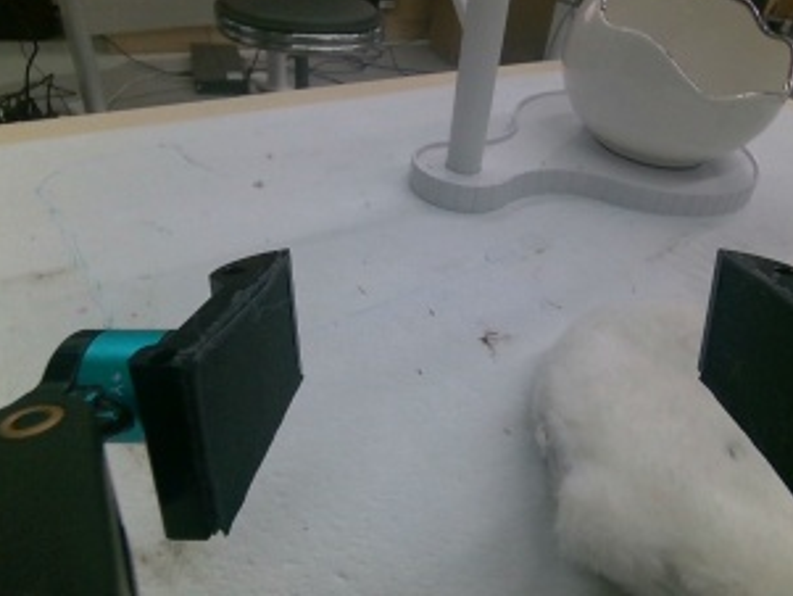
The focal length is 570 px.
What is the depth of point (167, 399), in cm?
6.7
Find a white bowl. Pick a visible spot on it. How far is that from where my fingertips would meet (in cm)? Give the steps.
Where the fingertips would meet: pixel (499, 317), depth ≈ 11.4 cm
White bowl: pixel (678, 101), depth ≈ 31.1 cm
Ahead = object depth − fingertip depth = 31.1 − 11.4 = 19.7 cm
Right of the fingertips ≈ 11.4 cm
Down from the fingertips ≈ -10.5 cm
Distance = √(ahead² + right² + down²) = √(19.7² + 11.4² + (-10.5)²) = 25.1 cm
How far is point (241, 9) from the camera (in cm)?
100.3
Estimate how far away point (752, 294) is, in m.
0.093
